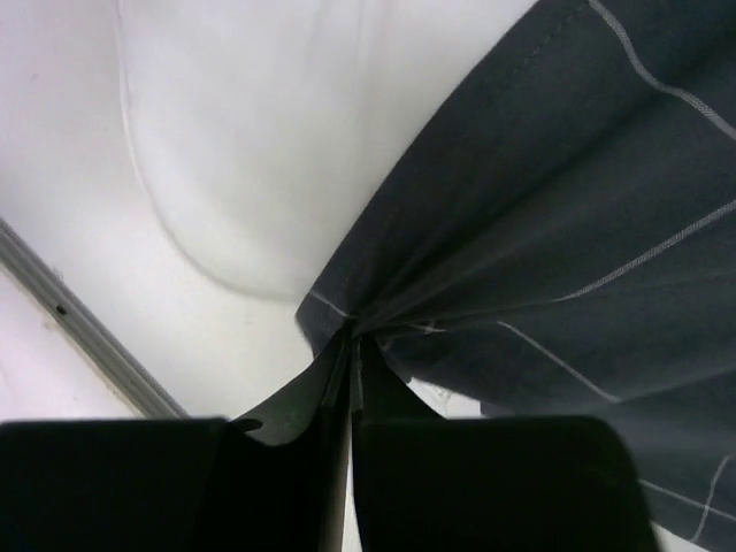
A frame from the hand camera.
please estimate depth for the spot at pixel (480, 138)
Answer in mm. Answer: About 201mm.
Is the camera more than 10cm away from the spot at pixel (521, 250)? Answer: Yes.
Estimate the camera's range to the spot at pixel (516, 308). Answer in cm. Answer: About 21.2cm.
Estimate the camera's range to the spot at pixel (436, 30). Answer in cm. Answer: About 20.1cm.
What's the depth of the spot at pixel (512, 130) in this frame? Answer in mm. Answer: About 194mm.
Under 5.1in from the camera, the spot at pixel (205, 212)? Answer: No.
